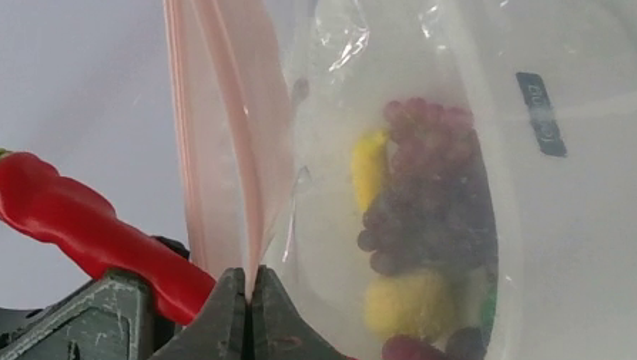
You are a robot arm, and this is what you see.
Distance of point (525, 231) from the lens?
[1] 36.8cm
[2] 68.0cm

1

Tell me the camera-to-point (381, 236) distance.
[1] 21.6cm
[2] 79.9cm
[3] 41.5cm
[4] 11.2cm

3

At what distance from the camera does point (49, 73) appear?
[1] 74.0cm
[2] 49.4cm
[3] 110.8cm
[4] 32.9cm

1

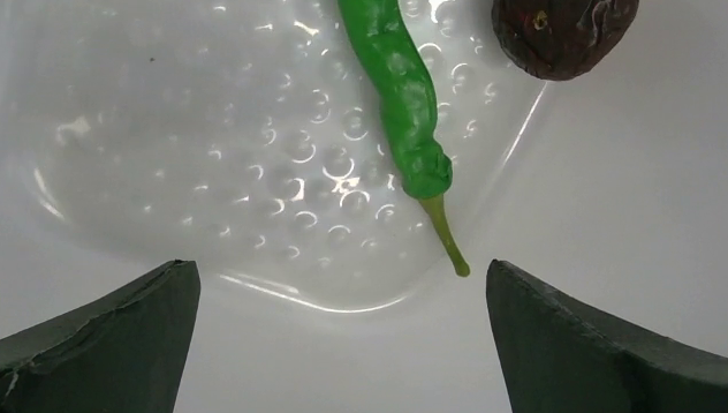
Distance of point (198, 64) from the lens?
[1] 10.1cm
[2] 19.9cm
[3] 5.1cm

2

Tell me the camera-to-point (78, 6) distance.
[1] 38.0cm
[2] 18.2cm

2

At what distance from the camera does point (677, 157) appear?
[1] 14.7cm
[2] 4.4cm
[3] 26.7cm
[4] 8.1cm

3

